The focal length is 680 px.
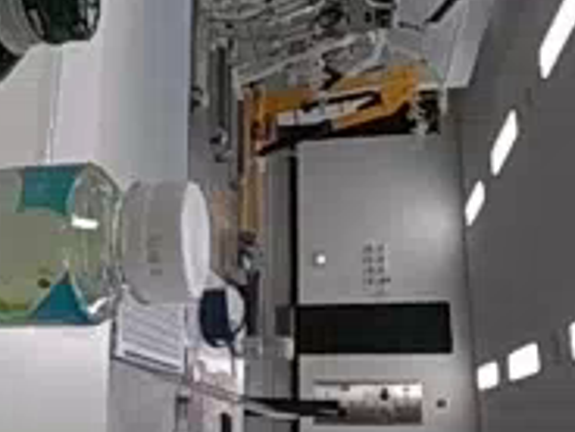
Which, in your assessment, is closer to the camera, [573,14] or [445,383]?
[573,14]

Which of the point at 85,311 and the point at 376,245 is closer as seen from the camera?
the point at 85,311

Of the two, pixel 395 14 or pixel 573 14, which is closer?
pixel 395 14

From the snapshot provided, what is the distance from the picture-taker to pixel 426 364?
26.999ft

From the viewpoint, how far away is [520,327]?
20.591 ft

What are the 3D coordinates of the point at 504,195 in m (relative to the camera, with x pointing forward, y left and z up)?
(6.729, -2.031, 0.182)

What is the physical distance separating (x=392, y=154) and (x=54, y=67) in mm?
8662

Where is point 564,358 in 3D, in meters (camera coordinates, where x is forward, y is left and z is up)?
(5.184, -2.010, -1.054)

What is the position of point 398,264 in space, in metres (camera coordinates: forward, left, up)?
(8.508, -1.326, -0.604)

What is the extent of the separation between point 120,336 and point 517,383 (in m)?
6.037

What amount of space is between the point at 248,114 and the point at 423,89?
157.8 cm

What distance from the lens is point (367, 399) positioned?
824.0 centimetres

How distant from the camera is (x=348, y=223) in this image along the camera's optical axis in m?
8.707

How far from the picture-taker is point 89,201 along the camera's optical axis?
210 mm

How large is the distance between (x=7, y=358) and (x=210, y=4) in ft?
13.945

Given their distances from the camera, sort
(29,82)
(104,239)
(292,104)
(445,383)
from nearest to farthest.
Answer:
(104,239), (29,82), (292,104), (445,383)

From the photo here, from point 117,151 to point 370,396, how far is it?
8036 mm

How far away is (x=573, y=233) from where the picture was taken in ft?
16.570

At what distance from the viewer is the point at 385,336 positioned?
27.450 feet

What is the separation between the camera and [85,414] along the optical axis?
1.842 feet

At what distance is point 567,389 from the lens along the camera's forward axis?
16.836 ft

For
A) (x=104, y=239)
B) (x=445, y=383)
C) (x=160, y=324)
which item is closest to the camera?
(x=104, y=239)

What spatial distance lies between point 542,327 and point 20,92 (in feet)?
19.348
